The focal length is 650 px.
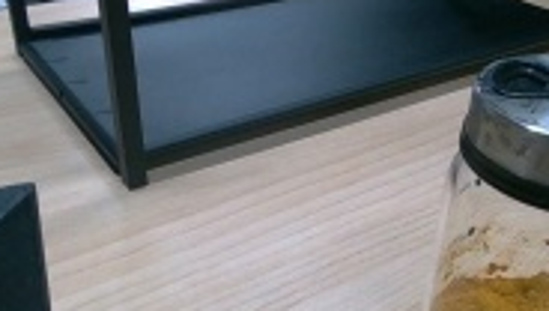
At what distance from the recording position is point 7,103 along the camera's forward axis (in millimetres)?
436

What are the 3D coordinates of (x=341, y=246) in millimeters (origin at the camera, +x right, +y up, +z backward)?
(32, -44, -311)

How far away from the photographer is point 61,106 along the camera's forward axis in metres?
0.432

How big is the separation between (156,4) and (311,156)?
0.312 metres

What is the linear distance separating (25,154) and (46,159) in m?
0.016

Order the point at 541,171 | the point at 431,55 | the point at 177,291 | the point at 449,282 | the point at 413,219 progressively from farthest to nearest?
the point at 431,55, the point at 413,219, the point at 177,291, the point at 449,282, the point at 541,171

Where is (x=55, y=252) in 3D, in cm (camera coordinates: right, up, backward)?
(-10.2, -4.5, -30.2)

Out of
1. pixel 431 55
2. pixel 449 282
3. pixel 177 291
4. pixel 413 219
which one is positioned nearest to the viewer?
pixel 449 282

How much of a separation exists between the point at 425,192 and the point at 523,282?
0.166 meters

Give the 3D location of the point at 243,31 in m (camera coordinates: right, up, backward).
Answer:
(-0.026, 0.103, -0.543)

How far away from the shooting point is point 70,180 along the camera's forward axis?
355 millimetres

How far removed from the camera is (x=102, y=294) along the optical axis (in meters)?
0.277

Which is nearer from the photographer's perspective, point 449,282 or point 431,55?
point 449,282

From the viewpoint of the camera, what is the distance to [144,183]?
35.4 cm

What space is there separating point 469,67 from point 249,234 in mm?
267

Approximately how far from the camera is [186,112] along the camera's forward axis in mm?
410

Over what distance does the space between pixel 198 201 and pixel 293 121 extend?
103 mm

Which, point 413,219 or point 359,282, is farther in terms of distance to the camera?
point 413,219

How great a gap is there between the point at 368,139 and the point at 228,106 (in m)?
0.092

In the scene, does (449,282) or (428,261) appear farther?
(428,261)

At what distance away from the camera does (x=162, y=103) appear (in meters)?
0.421

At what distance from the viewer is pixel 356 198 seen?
0.348 metres

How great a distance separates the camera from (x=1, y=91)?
45.4 cm
